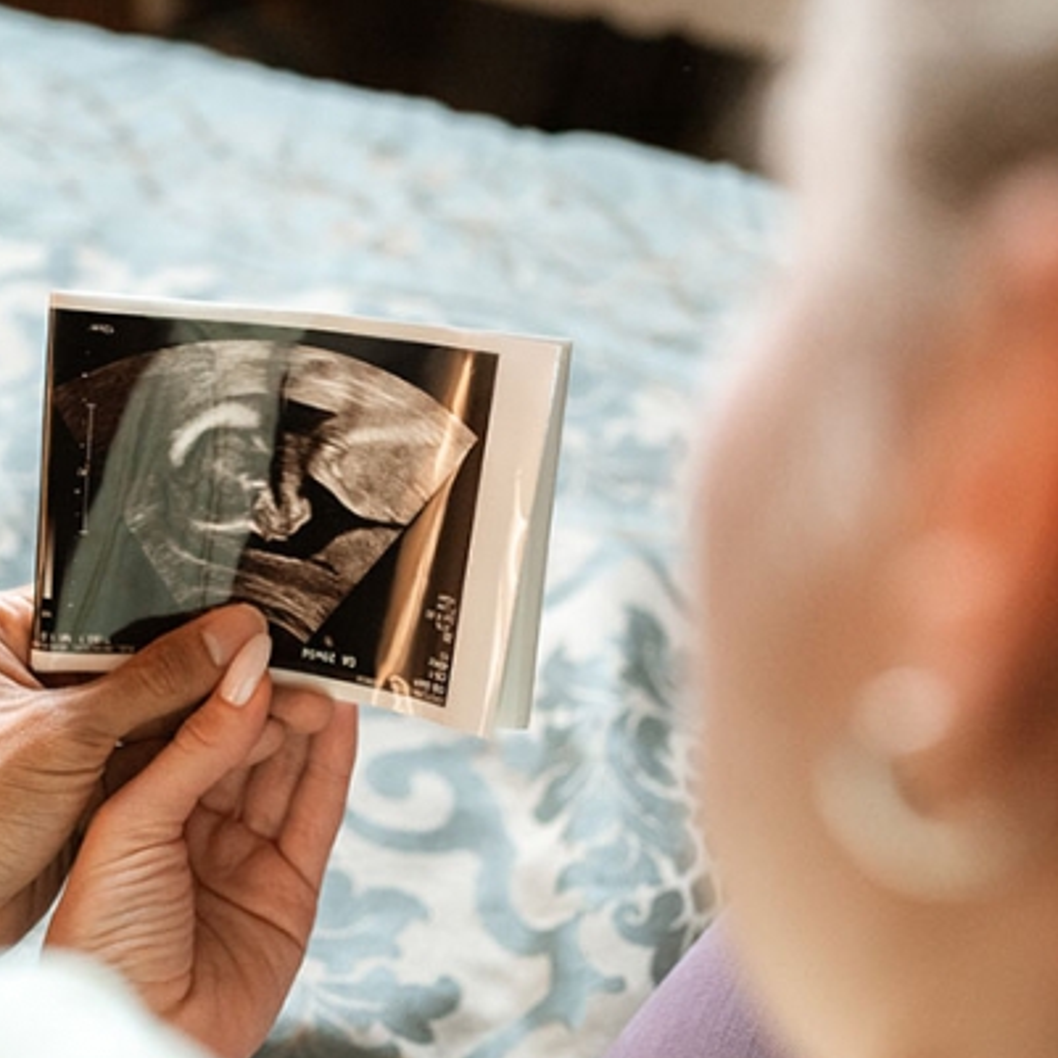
Of the two, the point at 381,420 and the pearl earring at 893,811, which is closest to the camera?

The pearl earring at 893,811, it seems.

Which one's further back, the point at 850,922 or the point at 40,745?

I think the point at 40,745.

I'd like the distance from the camera to the point at 117,505. In centimetres, please. Roughly is fine.

The depth is 59 centimetres.

How far would I have to move to get from the pearl earring at 893,811 to the point at 850,922 in a straight line? In centimetres, please. Roughly is fine.

That's roughly 2 centimetres.

From the point at 381,420, how far is the point at 40,745? In centimetres, please. Roughly is fine.

Around 11 centimetres.

